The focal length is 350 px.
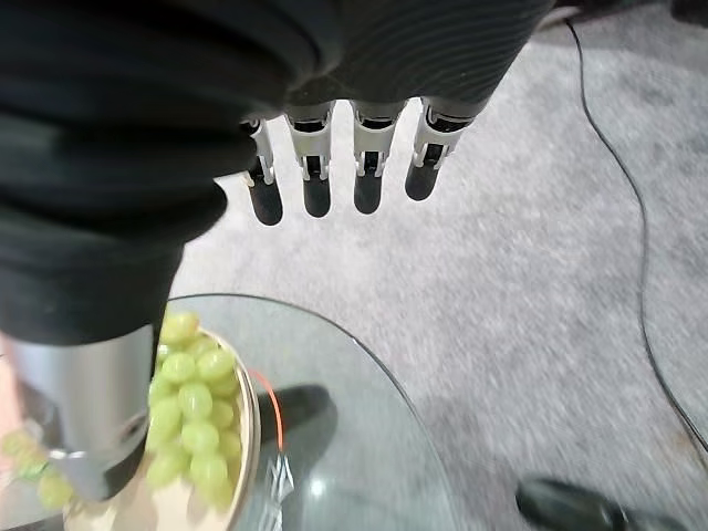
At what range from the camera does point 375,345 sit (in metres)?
0.693

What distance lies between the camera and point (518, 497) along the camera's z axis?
1.727 feet

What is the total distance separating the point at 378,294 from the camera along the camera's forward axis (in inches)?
28.90

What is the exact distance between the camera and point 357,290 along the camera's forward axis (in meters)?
0.753

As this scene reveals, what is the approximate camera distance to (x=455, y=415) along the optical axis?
1.964 ft

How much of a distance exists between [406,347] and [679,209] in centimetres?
53.6

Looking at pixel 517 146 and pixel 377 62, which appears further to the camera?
pixel 517 146

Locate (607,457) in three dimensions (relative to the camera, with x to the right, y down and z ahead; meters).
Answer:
(0.403, 0.254, 0.516)

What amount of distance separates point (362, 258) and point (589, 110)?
57.5cm

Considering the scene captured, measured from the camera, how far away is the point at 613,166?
67.7 centimetres

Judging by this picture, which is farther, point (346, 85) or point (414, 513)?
point (414, 513)

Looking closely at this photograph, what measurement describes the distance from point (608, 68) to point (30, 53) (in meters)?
1.078

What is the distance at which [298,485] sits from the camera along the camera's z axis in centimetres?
25.4

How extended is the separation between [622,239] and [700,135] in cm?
27.4

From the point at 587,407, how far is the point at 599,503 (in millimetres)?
133

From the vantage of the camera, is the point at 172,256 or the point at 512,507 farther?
the point at 512,507

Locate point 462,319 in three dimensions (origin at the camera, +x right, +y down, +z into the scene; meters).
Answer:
(0.241, 0.065, 0.659)

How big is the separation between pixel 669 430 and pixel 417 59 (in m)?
0.692

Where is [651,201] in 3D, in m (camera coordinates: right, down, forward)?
(0.571, -0.150, 0.628)

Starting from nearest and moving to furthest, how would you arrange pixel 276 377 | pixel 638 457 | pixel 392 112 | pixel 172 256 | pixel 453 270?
1. pixel 172 256
2. pixel 392 112
3. pixel 276 377
4. pixel 638 457
5. pixel 453 270

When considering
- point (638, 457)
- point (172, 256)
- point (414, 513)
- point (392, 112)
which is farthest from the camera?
point (638, 457)

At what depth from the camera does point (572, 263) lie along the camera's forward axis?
2.074ft

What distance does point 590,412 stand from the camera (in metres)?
0.543
